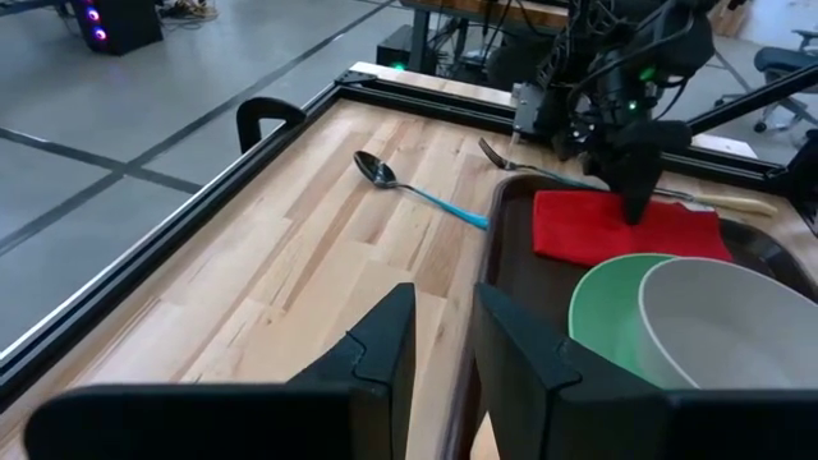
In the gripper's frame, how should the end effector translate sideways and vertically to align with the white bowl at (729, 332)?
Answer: 28.5 cm to the right; 16.2 cm down
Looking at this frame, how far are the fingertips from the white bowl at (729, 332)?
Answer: 40.2 cm
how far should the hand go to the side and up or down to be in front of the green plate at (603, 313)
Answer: 17.1 cm to the right; 15.0 cm down
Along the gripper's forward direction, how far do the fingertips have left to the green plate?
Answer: 24.7 cm
